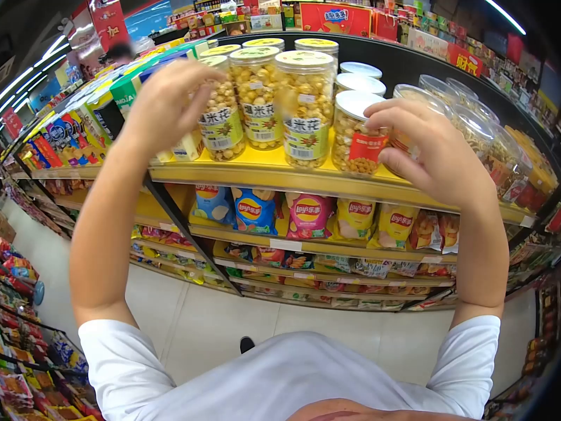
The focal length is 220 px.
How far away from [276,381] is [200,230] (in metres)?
0.551

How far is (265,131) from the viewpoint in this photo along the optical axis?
15.53 inches

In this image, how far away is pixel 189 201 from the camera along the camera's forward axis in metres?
0.773

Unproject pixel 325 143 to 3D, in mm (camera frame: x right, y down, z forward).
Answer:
(81, -119, 368)

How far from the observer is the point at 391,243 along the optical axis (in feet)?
1.816

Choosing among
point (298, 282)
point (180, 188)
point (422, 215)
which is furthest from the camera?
point (298, 282)

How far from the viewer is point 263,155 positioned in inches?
16.90

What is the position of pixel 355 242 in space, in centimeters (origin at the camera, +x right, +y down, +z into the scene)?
(22.4, 9.3, 60.7)

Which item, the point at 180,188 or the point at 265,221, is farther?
the point at 180,188

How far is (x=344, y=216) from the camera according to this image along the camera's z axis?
0.566 metres

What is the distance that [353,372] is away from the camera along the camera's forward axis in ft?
0.822

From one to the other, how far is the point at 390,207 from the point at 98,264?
0.615 m

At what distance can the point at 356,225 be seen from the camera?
0.566 meters

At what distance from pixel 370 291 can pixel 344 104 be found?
984mm

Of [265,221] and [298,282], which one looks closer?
[265,221]

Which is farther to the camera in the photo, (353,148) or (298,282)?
(298,282)

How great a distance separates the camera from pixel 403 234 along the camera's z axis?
0.536 metres

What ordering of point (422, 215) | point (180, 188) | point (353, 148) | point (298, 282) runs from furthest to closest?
point (298, 282) → point (180, 188) → point (422, 215) → point (353, 148)

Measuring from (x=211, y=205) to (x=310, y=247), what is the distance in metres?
0.321

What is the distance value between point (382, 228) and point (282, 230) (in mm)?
305

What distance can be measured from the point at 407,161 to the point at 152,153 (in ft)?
0.888

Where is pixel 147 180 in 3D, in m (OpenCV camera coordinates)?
(-0.329, -0.075, 0.461)

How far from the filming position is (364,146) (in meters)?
0.320
